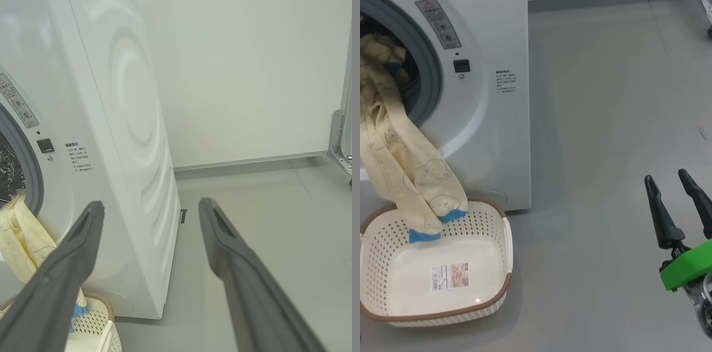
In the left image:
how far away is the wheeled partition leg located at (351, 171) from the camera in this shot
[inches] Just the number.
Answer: 35.4
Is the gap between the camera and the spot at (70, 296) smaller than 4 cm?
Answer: No.
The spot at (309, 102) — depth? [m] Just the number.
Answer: 0.931
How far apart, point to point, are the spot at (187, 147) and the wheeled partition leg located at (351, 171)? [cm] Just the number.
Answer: 59.6
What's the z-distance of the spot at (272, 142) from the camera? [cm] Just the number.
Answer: 100.7
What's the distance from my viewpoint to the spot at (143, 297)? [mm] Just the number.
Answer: 503
